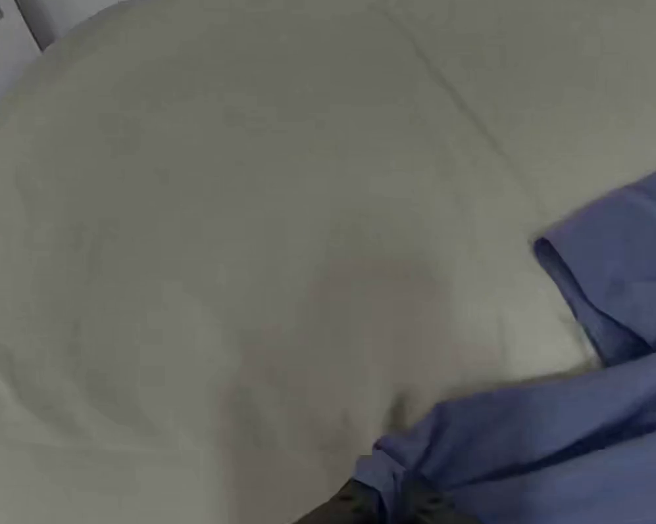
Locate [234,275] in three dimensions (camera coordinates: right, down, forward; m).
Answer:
(-0.038, 0.005, 0.152)

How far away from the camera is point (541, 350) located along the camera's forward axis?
112 millimetres

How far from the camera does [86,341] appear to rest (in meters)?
0.15

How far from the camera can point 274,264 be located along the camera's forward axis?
0.494 ft

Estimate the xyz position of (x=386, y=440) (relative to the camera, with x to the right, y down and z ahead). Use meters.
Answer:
(0.017, 0.056, 0.106)

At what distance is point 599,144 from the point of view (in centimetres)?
16.5

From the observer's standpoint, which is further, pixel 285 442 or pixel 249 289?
pixel 249 289

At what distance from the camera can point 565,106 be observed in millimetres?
188

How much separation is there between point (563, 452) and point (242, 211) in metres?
0.16

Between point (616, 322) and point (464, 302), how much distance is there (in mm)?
60

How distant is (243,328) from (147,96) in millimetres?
251

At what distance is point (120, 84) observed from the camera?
1.053ft

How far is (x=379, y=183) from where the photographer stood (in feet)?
0.55

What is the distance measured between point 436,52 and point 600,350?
0.23 m

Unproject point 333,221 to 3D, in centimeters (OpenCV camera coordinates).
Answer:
(0.2, -1.7, 15.8)

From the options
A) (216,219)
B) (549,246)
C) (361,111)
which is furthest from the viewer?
(361,111)

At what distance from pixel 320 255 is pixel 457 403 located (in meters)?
0.08

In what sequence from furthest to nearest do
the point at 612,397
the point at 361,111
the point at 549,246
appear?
the point at 361,111, the point at 549,246, the point at 612,397

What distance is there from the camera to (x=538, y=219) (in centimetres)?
14.1

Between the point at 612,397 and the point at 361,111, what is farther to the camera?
the point at 361,111

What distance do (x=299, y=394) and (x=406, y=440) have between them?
39 millimetres

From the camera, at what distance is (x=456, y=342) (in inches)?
4.70
